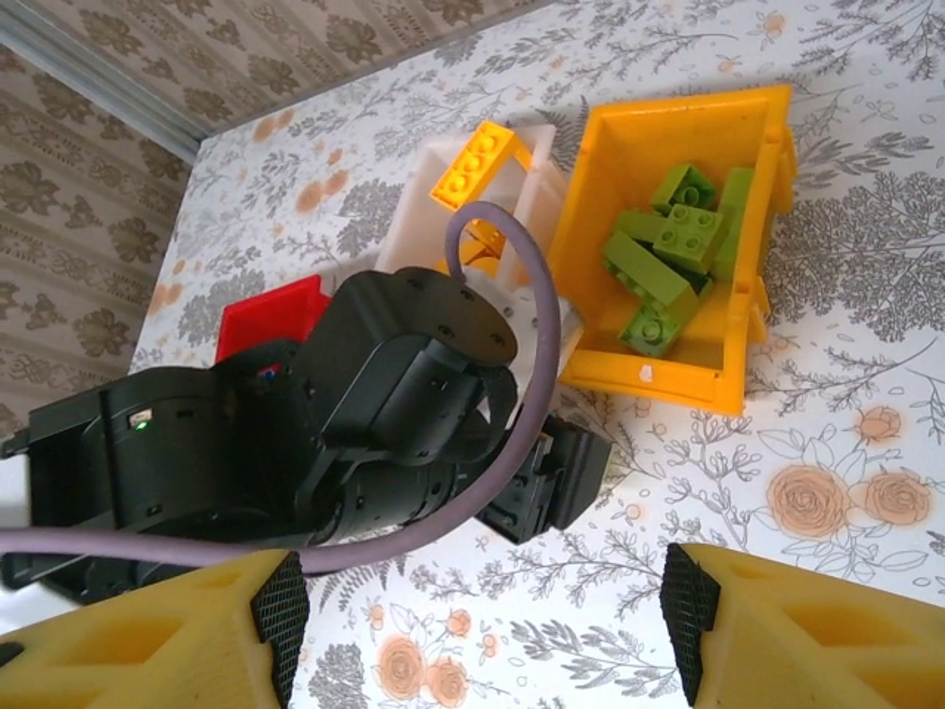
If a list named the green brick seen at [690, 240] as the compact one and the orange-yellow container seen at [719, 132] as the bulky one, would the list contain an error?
No.
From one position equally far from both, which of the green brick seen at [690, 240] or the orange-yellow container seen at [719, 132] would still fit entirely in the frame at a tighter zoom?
The green brick.
